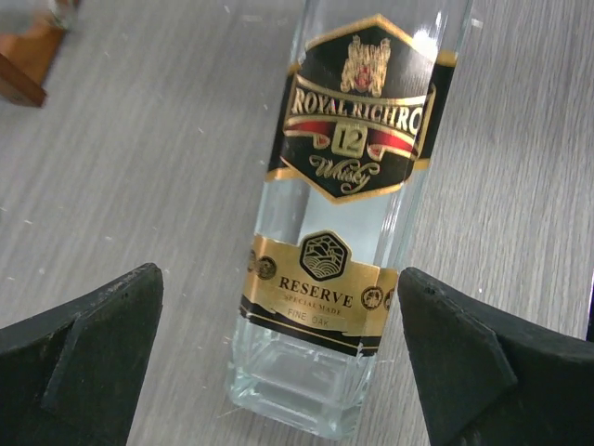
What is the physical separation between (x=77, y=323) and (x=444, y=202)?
0.224 m

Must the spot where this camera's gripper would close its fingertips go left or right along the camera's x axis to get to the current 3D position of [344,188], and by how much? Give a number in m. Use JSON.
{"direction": "right", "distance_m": 0.026}

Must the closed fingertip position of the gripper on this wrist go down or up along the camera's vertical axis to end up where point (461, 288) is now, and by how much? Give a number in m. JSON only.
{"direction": "down", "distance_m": 0.020}

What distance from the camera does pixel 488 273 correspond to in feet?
0.788

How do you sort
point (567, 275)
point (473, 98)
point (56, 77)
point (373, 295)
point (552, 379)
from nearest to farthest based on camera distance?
1. point (552, 379)
2. point (373, 295)
3. point (567, 275)
4. point (473, 98)
5. point (56, 77)

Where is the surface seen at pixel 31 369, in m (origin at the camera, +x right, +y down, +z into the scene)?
(-0.049, 0.027, 0.071)

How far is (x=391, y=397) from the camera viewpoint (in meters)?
0.227

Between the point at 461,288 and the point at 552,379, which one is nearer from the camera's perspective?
the point at 552,379

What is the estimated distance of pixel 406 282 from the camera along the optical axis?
138 millimetres

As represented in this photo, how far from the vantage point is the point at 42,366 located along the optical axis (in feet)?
0.244

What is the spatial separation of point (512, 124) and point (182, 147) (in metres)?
0.229

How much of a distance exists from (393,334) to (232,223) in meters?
0.125

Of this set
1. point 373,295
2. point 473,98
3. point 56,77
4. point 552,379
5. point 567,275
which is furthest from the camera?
point 56,77

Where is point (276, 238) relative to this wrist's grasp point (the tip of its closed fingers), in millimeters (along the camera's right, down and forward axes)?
(-2, -12, 19)

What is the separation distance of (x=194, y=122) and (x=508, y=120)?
0.220 meters

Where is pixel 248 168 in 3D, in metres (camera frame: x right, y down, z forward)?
(-0.035, -0.038, 0.283)

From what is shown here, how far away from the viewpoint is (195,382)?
0.244 m

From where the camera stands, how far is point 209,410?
238mm

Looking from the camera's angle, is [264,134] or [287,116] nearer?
[287,116]

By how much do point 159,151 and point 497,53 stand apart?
0.252 m

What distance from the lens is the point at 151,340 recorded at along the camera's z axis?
137mm

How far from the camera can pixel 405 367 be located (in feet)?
0.757

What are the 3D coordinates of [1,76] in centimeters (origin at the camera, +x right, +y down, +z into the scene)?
(-21.6, -10.7, 28.4)

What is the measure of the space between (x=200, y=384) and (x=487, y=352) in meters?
0.201

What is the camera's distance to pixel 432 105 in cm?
15.9

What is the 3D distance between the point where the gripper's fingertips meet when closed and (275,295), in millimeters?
22

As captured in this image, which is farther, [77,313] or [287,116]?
[287,116]
